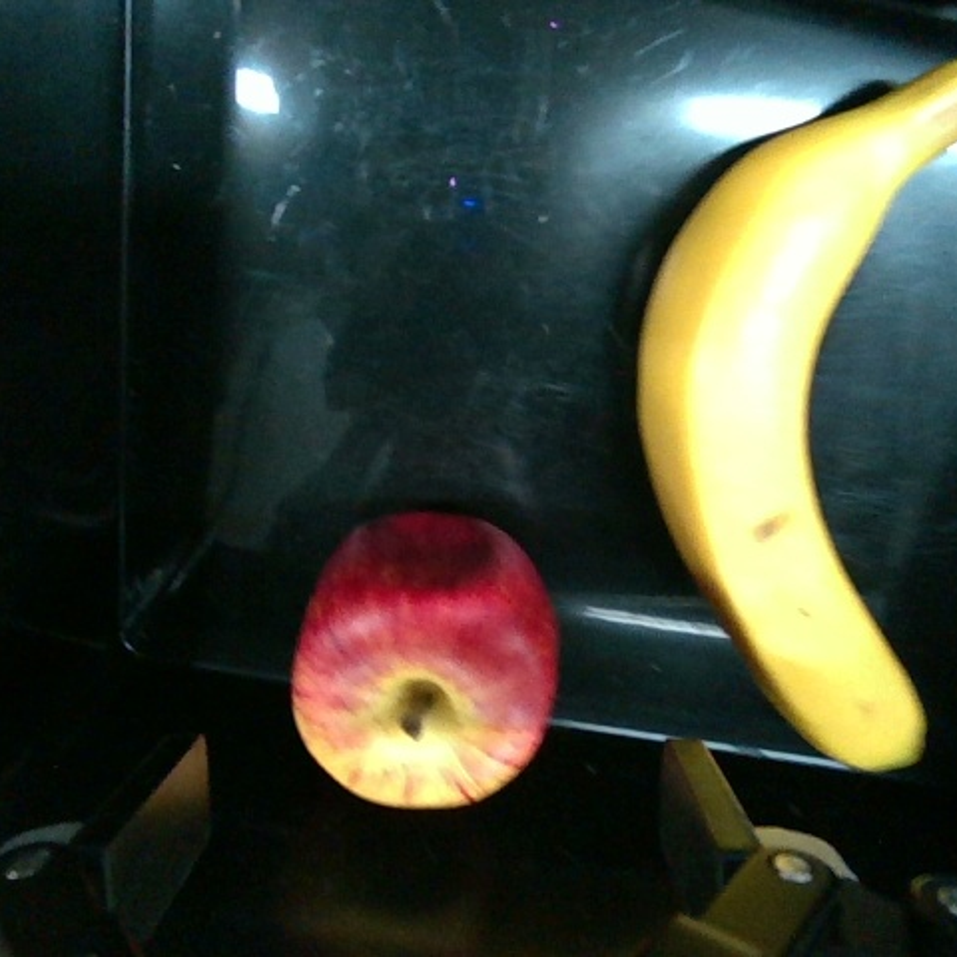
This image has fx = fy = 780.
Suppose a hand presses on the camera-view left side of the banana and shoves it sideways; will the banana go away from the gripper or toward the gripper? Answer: away from the gripper
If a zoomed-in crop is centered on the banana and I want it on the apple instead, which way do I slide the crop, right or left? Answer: left
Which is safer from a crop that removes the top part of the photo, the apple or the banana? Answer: the apple
